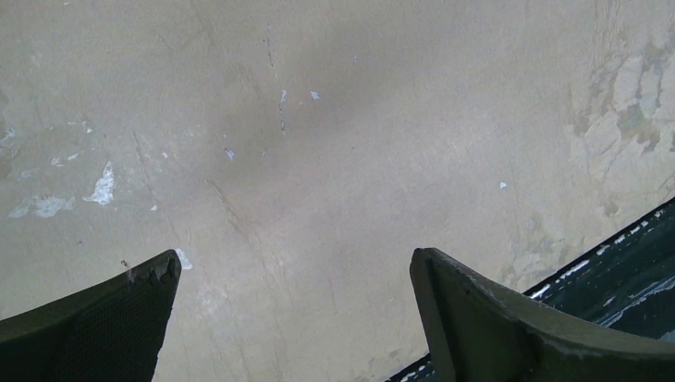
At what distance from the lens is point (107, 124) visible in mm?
252

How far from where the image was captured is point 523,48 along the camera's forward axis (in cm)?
30.1

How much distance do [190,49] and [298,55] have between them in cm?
7.0

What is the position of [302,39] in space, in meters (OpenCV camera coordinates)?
(-0.024, -0.102, 0.267)

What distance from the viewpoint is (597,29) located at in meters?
0.310

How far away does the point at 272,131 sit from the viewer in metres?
0.275

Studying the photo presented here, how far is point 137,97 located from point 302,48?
4.47 inches

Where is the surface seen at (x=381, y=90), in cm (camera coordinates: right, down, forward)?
(3.1, -7.2, 28.5)

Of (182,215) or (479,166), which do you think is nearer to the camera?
(182,215)

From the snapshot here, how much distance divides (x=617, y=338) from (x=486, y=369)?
3.4 centimetres

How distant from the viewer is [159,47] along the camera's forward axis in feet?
0.820

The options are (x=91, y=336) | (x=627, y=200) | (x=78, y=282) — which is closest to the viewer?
(x=91, y=336)

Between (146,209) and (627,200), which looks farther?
(627,200)

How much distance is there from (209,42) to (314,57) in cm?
7.0

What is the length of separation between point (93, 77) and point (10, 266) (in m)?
0.140

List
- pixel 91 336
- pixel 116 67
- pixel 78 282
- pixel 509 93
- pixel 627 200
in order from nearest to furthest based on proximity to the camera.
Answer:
pixel 91 336 < pixel 116 67 < pixel 78 282 < pixel 509 93 < pixel 627 200

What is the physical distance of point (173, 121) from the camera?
0.260 metres

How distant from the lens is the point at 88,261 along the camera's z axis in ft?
0.873

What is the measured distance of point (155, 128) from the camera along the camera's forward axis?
0.259 m

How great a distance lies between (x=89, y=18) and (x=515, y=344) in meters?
0.283

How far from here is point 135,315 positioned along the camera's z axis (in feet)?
0.363

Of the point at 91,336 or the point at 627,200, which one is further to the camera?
the point at 627,200

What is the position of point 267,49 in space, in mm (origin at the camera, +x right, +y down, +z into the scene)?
(-47, -95, 264)
